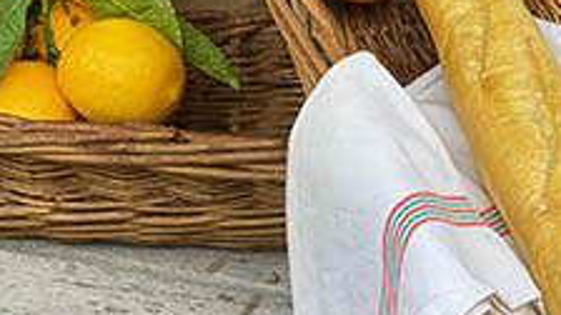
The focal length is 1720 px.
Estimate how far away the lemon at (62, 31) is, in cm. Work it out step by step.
Edge pixels: (76, 4), (30, 54)
Actual size ≈ 4.6 cm
Size in pixels = √((76 - 30)² + (54 - 4)²) = 68 px
Depth = focal length · actual size / size in pixels = 1720 · 4.6 / 68 = 116.4 cm
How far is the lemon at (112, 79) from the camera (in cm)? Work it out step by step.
Edge pixels: (55, 72), (186, 72)
Actual size ≈ 8.6 cm
Size in pixels = 186 - 55 = 131 px
Depth = focal length · actual size / size in pixels = 1720 · 8.6 / 131 = 112.9 cm
